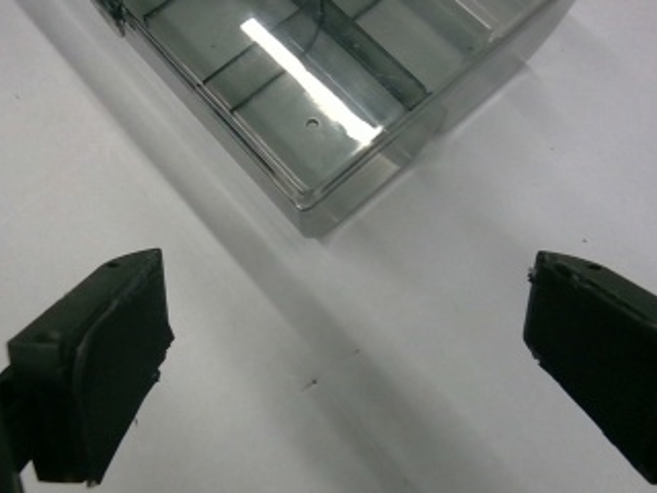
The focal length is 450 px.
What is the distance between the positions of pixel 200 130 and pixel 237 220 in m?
0.040

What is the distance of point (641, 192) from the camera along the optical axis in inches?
6.63

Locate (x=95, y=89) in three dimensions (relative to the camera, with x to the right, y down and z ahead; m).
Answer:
(-0.095, -0.064, 0.176)

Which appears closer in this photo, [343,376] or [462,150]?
[343,376]

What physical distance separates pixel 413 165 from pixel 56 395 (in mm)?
139

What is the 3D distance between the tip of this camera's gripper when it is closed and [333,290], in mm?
45

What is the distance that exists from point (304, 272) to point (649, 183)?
0.432 ft

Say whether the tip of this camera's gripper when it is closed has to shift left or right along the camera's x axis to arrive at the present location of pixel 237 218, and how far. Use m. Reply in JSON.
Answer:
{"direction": "left", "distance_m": 0.038}

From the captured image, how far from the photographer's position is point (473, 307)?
15.7 centimetres

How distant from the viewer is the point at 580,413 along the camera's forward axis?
0.149 metres

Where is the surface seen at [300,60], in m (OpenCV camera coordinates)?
(-0.011, -0.075, 0.178)

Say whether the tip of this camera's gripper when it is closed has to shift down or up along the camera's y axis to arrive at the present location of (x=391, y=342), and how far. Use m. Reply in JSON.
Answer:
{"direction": "down", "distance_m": 0.024}

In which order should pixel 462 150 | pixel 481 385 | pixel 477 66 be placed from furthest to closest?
pixel 462 150, pixel 481 385, pixel 477 66

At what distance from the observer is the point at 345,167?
12.2cm

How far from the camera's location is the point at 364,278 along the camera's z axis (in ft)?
0.520

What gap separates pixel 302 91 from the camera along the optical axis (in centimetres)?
17.5

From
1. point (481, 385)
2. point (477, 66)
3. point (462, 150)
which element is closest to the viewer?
point (477, 66)

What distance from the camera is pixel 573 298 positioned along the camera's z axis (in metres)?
0.083

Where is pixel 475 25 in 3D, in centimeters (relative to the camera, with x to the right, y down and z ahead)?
(6.0, -9.0, 18.3)

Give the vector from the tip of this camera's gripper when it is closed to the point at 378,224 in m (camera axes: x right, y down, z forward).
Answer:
(0.014, -0.016, 0.051)

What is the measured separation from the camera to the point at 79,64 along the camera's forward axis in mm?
179

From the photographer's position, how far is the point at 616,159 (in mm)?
171

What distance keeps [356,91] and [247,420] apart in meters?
0.127

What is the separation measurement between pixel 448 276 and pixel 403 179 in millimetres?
39

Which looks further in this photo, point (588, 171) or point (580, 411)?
point (588, 171)

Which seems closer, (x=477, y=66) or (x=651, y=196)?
(x=477, y=66)
